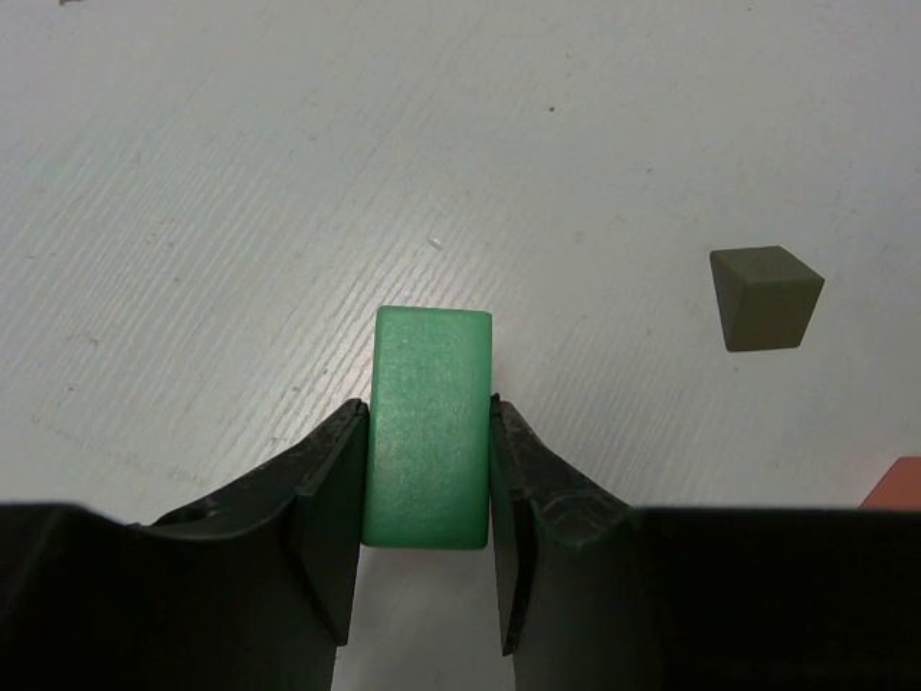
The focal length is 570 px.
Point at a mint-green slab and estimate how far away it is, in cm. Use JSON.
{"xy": [429, 425], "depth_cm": 13.7}
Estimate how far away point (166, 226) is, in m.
0.208
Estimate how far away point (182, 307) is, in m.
0.202
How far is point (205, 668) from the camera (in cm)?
5.8
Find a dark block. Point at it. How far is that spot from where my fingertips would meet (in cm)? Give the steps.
Where the fingertips would meet: pixel (429, 414), depth ≈ 14.9 cm
Dark block: pixel (764, 297), depth ≈ 19.6 cm
Forward = object depth - fingertip depth = 19.6 - 14.9 = 4.7 cm
Right of the fingertips ≈ 11.5 cm
Down from the fingertips ≈ -3.5 cm
Total distance = sqrt(forward^2 + right^2 + down^2) = sqrt(4.7^2 + 11.5^2 + (-3.5)^2) = 12.9 cm
